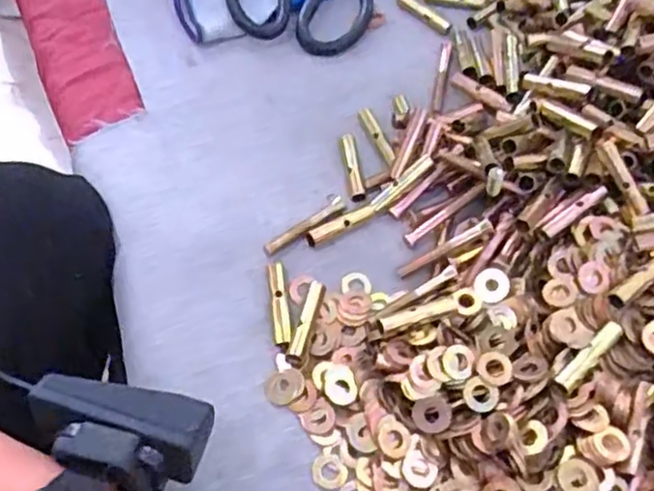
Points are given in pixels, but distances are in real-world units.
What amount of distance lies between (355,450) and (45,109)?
2.675 ft

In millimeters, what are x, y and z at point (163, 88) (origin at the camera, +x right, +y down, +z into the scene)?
(-101, -97, 432)

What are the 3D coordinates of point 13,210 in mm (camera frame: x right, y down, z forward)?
(-163, -18, 362)

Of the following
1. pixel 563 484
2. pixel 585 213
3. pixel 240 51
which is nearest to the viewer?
pixel 563 484

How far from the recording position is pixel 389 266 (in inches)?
15.21

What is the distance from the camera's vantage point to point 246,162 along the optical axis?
405mm

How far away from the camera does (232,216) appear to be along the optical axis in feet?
1.248

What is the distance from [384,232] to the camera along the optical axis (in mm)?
394

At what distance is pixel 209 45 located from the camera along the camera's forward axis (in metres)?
0.454

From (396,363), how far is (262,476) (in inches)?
3.26

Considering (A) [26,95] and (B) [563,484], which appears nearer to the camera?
(B) [563,484]

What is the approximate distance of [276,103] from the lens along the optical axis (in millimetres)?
435

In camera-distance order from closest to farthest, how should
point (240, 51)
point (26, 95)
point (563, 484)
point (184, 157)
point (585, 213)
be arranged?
point (563, 484) → point (585, 213) → point (184, 157) → point (240, 51) → point (26, 95)

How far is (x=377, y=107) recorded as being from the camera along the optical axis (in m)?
0.439

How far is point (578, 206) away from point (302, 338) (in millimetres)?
160

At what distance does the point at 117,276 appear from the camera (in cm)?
37.1

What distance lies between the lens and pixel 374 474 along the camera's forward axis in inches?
12.96

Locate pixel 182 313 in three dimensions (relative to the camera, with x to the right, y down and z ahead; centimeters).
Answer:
(-7.5, 3.5, 36.1)

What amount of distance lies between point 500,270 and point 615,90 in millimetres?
121

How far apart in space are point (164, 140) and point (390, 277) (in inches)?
6.16

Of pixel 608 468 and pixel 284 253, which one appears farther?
pixel 284 253

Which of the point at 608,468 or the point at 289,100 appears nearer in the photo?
the point at 608,468

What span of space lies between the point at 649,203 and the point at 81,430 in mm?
291
